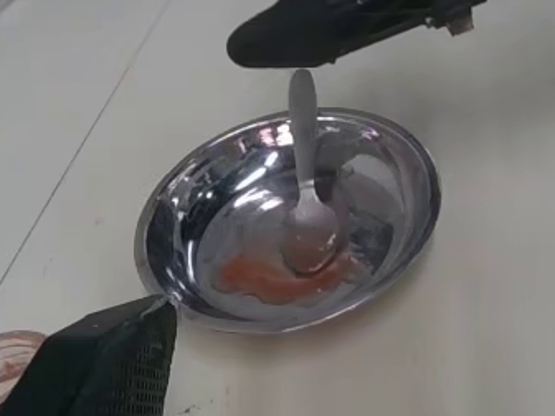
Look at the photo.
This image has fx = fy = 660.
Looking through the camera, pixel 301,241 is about 12 inches away.
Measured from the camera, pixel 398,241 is 11 inches away.
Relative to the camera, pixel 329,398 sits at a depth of 10 inches.
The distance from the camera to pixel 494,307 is 10 inches.
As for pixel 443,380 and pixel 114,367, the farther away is pixel 443,380.
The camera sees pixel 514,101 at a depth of 14 inches.
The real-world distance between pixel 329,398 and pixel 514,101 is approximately 8 inches.
